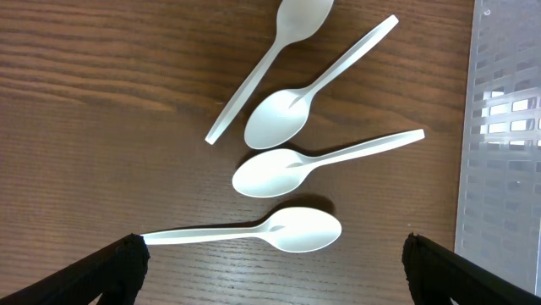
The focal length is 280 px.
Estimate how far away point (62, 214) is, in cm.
22.8
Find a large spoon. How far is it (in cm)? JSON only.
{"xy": [299, 230], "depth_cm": 22.5}
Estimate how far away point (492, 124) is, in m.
0.205
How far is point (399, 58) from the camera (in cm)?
23.6
